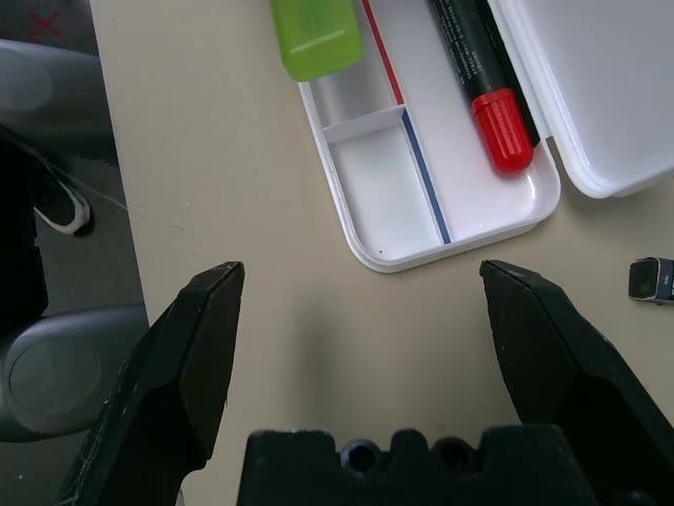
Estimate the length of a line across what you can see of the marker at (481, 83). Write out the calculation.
Real span ~ 1.6 cm
Edge pixels: (465, 90), (504, 75)
Span in the image = sqrt((504 - 465)**2 + (90 - 75)**2) = 42 px
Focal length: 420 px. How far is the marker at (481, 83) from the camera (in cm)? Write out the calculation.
Distance = focal length * real span / span in the image = 420 * 1.6 / 42 = 16.0 cm
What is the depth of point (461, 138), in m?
0.17
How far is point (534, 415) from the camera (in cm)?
9.0
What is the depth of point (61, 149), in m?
0.37
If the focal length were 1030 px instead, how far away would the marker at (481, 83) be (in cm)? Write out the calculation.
Distance = focal length * real span / span in the image = 1030 * 1.6 / 42 = 39.2 cm
